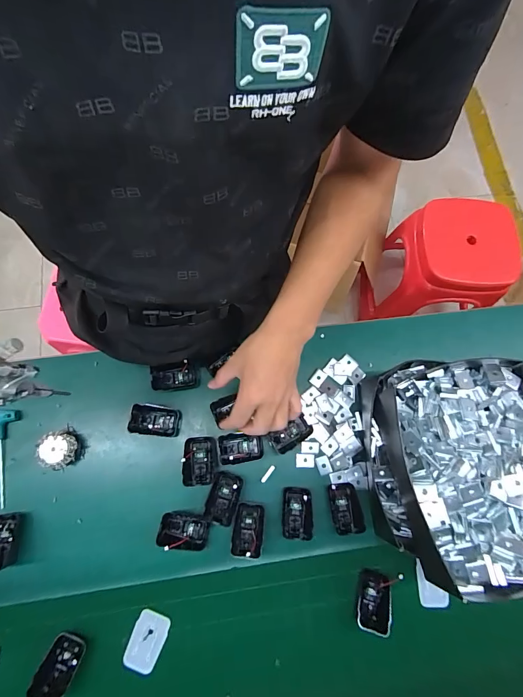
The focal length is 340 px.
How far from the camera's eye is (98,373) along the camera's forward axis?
0.554m

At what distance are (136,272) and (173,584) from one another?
0.489m

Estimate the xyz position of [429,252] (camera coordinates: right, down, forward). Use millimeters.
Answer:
(473, -272, 963)

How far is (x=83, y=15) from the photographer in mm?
154

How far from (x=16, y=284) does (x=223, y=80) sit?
1.551 m

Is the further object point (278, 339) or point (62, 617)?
point (62, 617)

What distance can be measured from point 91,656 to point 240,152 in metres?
0.654

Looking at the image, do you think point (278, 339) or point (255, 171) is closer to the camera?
point (255, 171)

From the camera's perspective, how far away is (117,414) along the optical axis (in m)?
0.541

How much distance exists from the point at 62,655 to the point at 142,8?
0.667 meters

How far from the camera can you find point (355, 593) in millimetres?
492

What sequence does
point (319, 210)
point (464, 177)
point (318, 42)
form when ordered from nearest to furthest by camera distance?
point (318, 42) < point (319, 210) < point (464, 177)

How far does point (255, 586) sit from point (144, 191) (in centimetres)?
56.2

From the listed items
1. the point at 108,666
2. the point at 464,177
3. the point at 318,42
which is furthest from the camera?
the point at 464,177

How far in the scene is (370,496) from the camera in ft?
1.724

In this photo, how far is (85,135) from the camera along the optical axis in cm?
20.1

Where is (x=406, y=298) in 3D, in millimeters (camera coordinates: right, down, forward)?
(442, -151, 1040)

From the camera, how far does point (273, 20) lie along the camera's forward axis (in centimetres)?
15.7

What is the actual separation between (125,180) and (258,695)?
24.94 inches

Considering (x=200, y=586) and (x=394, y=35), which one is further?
(x=200, y=586)

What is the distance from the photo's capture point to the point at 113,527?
1.626 feet

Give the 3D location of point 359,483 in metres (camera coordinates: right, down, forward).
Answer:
(0.152, 0.210, 0.528)

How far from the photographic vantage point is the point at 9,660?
462 millimetres
